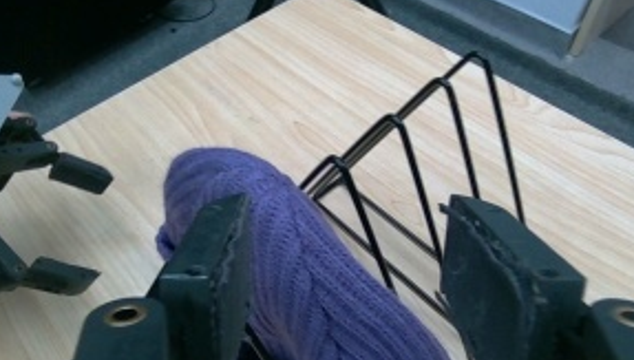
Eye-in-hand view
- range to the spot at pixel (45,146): 32.9 centimetres
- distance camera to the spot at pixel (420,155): 41.7 centimetres
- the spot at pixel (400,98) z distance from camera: 46.3 centimetres
